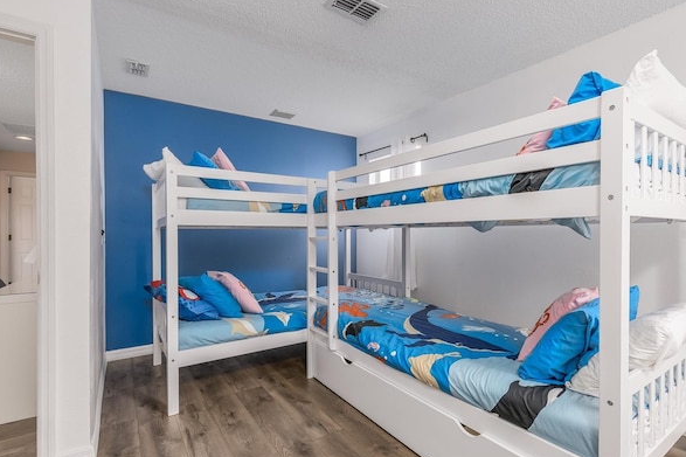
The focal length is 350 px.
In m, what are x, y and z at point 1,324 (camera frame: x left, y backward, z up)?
(1.98, -2.08, -0.56)

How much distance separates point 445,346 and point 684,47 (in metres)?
2.17

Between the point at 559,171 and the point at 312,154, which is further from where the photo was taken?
the point at 312,154

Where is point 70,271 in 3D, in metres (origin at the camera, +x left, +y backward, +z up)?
(1.30, -1.70, -0.21)

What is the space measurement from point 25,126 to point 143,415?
250cm

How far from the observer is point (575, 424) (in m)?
1.15

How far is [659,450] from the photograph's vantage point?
4.10ft

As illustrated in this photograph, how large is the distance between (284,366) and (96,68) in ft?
8.35

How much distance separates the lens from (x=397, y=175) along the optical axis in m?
3.92

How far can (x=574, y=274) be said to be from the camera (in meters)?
2.44

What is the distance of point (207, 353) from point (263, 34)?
2.12 m

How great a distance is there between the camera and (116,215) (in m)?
3.23

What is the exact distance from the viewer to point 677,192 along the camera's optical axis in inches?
55.8

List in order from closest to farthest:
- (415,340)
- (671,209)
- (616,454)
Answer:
1. (616,454)
2. (671,209)
3. (415,340)

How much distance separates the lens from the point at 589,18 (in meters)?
2.12

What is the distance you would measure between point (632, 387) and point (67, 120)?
251cm

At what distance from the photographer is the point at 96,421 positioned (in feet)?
6.42

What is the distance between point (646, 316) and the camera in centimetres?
135

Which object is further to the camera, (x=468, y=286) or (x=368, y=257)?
(x=368, y=257)

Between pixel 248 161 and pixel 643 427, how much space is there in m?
3.69

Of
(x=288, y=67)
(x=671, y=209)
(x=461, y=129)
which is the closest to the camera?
(x=671, y=209)

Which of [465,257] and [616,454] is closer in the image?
[616,454]

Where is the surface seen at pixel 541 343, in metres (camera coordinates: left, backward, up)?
(-0.80, -1.40, -0.46)
